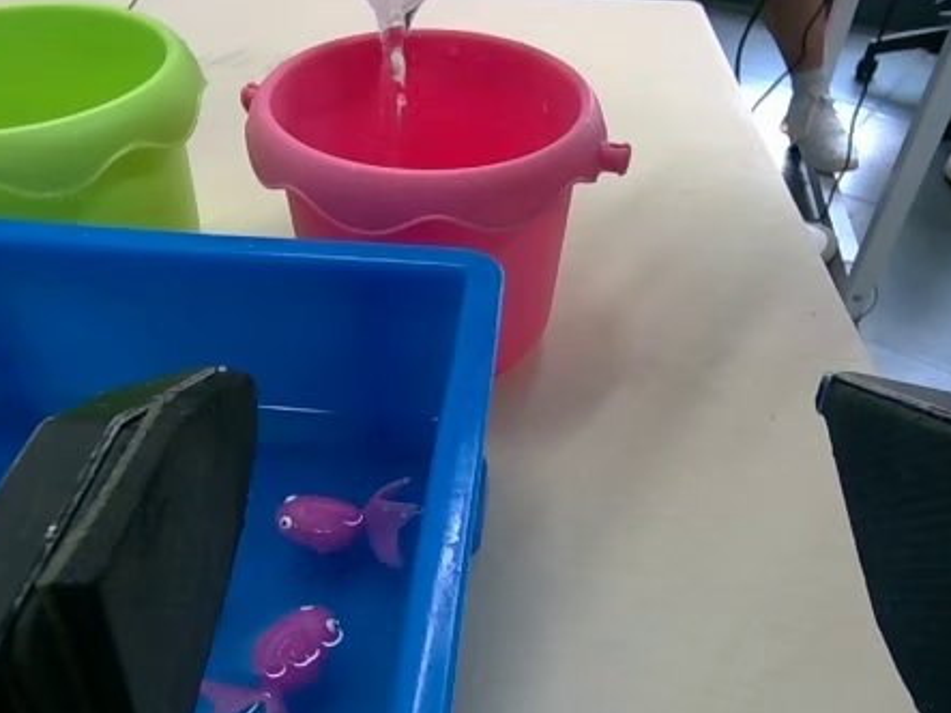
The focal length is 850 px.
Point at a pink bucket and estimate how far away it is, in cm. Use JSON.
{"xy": [426, 153], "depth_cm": 32.8}
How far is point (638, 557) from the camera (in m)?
0.258
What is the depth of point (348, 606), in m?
0.223
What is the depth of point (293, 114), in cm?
28.4
